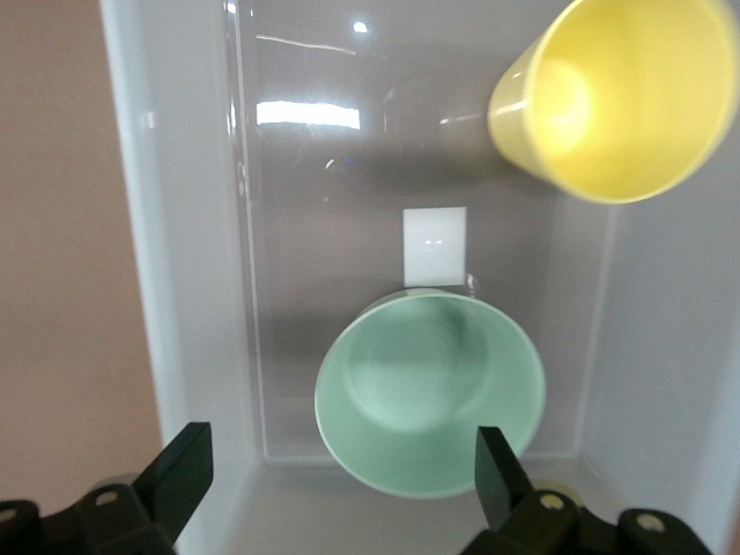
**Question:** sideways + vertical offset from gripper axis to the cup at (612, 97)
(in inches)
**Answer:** Right: 5.1 in, then up: 5.9 in.

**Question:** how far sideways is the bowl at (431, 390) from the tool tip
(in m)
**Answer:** Right: 0.047 m.

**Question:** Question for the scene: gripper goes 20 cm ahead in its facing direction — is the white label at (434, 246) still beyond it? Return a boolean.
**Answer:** False

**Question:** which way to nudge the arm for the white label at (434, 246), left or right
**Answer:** Right.

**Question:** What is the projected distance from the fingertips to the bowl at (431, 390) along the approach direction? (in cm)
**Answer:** 12.0 cm.

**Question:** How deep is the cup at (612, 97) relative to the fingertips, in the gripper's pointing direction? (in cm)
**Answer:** 7.1 cm.

